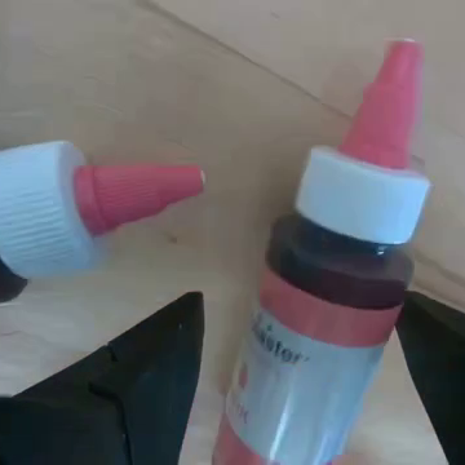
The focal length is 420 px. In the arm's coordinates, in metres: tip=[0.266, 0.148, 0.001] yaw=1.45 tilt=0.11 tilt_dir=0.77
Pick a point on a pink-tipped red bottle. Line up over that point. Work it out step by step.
Pink-tipped red bottle: pixel (339, 273)
Going straight down, the gripper lands at: (301, 305)
Error right in the image ≈ 0.004 m
Error up in the image ≈ 0.020 m
Image right, in the arm's axes = (cos(yaw), sin(yaw)) = (cos(1.45), sin(1.45)) = (0.121, 0.993)
Image up, in the arm's axes = (-sin(yaw), cos(yaw)) = (-0.993, 0.121)
Move = error right · image right + error up · image up = 0.004 · (0.121, 0.993) + 0.020 · (-0.993, 0.121) = (-0.019, 0.006) m
New position = tip + move = (0.266, 0.148) + (-0.019, 0.006) = (0.247, 0.154) m
Distance to move = √((-0.019)² + 0.006²) = 0.01992 m
Already lined up (within 0.02 m)? 0.01992 < 0.02, so yes
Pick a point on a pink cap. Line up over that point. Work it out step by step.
Pink cap: pixel (376, 142)
Going straight down, the gripper lands at: (301, 305)
Error right in the image ≈ 0.013 m
Error up in the image ≈ 0.043 m
Image right, in the arm's axes = (cos(yaw), sin(yaw)) = (cos(1.45), sin(1.45)) = (0.121, 0.993)
Image up, in the arm's axes = (-sin(yaw), cos(yaw)) = (-0.993, 0.121)
Move = error right · image right + error up · image up = 0.013 · (0.121, 0.993) + 0.043 · (-0.993, 0.121) = (-0.041, 0.018) m
New position = tip + move = (0.266, 0.148) + (-0.041, 0.018) = (0.225, 0.166) m
Distance to move = √((-0.041)² + 0.018²) = 0.045 m
Already lined up (within 0.02 m)? 0.045 ≥ 0.02, so no
